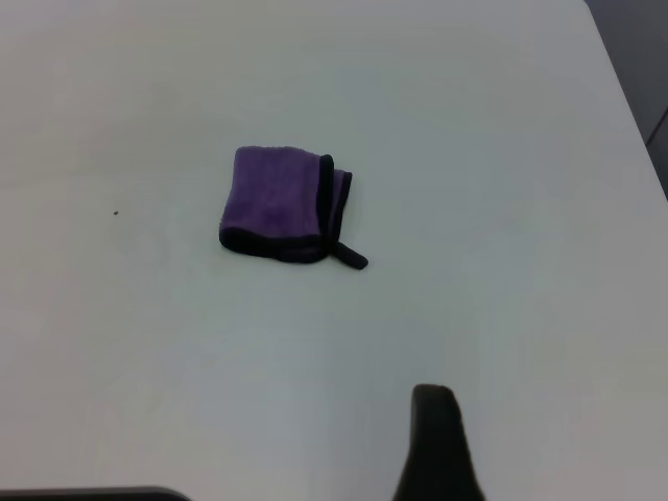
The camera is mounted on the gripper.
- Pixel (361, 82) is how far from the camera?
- Pixel (361, 82) sits about 694 millimeters away.
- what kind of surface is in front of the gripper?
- it's a plain, smooth white surface that looks like a tabletop.
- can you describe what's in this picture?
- a folded purple cloth with black trim lies on a mostly bare white surface, with a tiny dark speck off to its left. dark parts that are probably the gripper poke in from the bottom edge, and there's a grey area past the surface's edge at the top right.
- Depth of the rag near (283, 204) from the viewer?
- Close to 571 millimeters.
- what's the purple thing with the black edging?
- it looks like a folded cloth or small towel.
